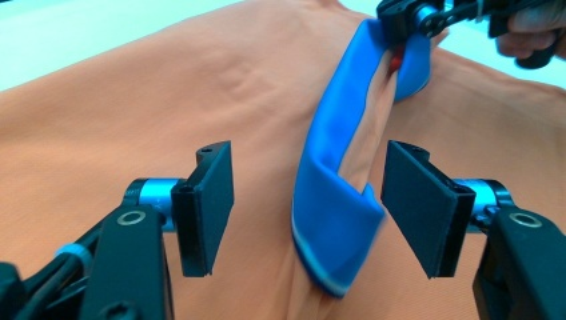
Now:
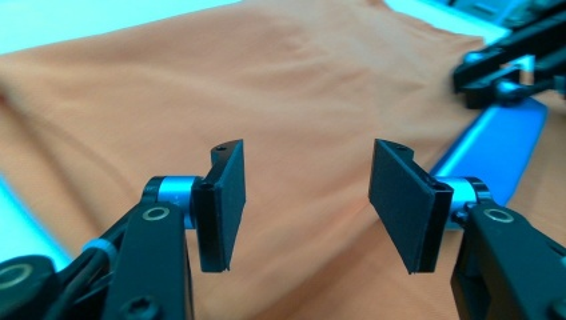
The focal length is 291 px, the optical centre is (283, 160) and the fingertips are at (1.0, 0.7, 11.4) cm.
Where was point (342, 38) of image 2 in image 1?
[290, 60]
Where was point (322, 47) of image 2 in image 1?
[267, 78]
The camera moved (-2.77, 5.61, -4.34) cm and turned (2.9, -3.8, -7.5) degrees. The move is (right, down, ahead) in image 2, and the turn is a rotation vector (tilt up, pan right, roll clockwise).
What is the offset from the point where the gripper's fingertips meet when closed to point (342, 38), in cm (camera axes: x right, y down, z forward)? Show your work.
In image 1: (290, 60)
Lens distortion: small
Without the rotation = (290, 60) rotated by (-2.9, 3.8, 7.5) degrees = (321, 79)
Parallax in y = 79 − 38 = 41 px
Pixels from centre = 79 − 160 = -81 px
Depth = (focal length × move down − pixels from centre × move ahead) ÷ parallax = (291 × 5.61 − (-81) × (-4.34)) ÷ 41 = (1632.51 − 351.54) ÷ 41 = 1280.97 ÷ 41 = 31.2 cm
Right of the camera = (x − centre x) × depth ÷ focal length = (342 − 283) × 31.2 ÷ 291 = 6.3 cm
Down from the camera = (y − centre y) × depth ÷ focal length = (38 − 160) × 31.2 ÷ 291 = -13.1 cm
Offset = (right, down, depth) − fingertips = (6.3, -13.1, 31.2) − (1.0, 0.7, 11.4) = (5.3, -13.8, 19.8) cm
Between the fingers? no
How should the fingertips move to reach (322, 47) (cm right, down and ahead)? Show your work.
In image 1: (267, 78)
Lens distortion: small
Without the rotation = (267, 78) rotated by (-2.9, 3.8, 7.5) degrees = (296, 94)
Parallax in y = 94 − 47 = 47 px
Pixels from centre = 94 − 160 = -66 px
Depth = (focal length × move down − pixels from centre × move ahead) ÷ parallax = (291 × 5.61 − (-66) × (-4.34)) ÷ 47 = (1632.51 − 286.44) ÷ 47 = 1346.07 ÷ 47 = 28.6 cm
Right of the camera = (x − centre x) × depth ÷ focal length = (322 − 283) × 28.6 ÷ 291 = 3.8 cm
Down from the camera = (y − centre y) × depth ÷ focal length = (47 − 160) × 28.6 ÷ 291 = -11.1 cm
Offset = (right, down, depth) − fingertips = (3.8, -11.1, 28.6) − (1.0, 0.7, 11.4) = (2.8, -11.8, 17.2) cm
Between the fingers? no
